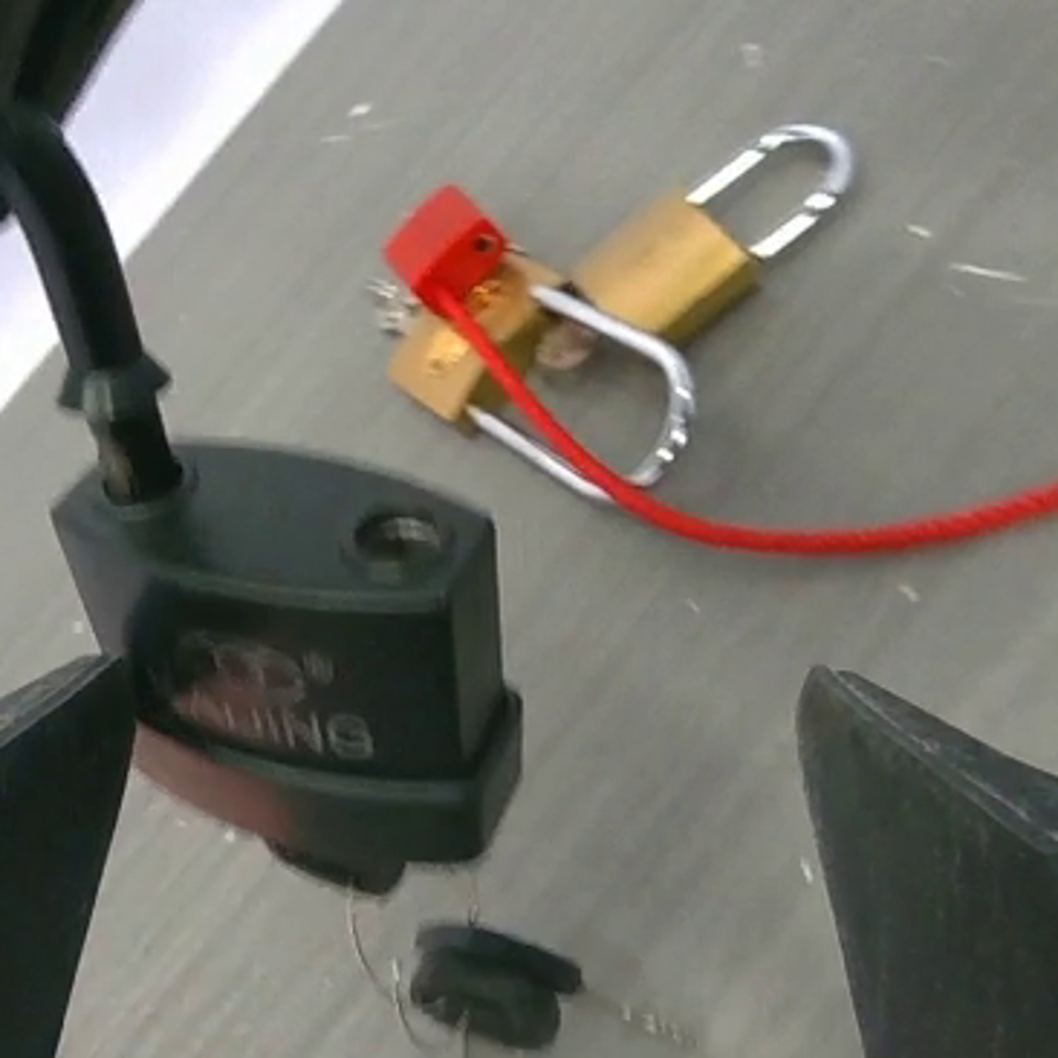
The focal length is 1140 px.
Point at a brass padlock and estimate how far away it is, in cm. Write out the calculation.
Pixel: (669, 270)
Edge pixels: (616, 314), (842, 138)
Span in pixels = √((842 - 616)² + (314 - 138)²) = 286 px
Real span ≈ 8.0 cm
Distance from the camera = focal length · real span / span in pixels = 1140 · 8.0 / 286 = 31.9 cm
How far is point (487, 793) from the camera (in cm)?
14.3
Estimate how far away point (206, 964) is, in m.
0.311
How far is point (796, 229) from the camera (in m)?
0.310
